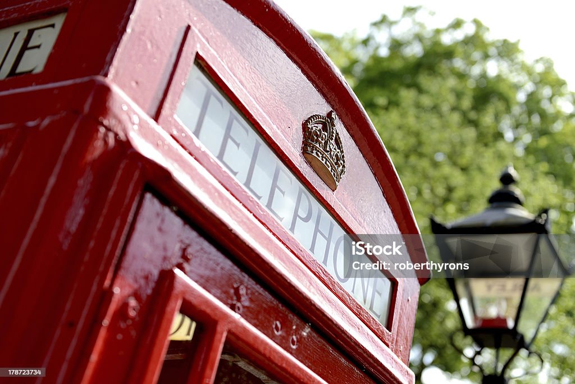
### Estimate how far the glass pane near (272, 183) lies from the gold crown near (324, 148) in the physical scene.
Roughly 0.18 m.

### What's the distance from my viewpoint to the glass pane near (272, 183)?
Around 1.39 m.

### Tell me the distance from the viewpoint to the gold crown near (324, 148).
1.53 m or so.

### Depth of the spot at pixel (36, 26) from the viewer?
Looks like 1.25 m.

### Is the spot at pixel (1, 121) or the spot at pixel (290, 293) the nearer one?
The nearer one is the spot at pixel (1, 121).

### Let me check the distance from the spot at pixel (177, 202) to the spot at pixel (290, 293).
I'd say 0.25 m.

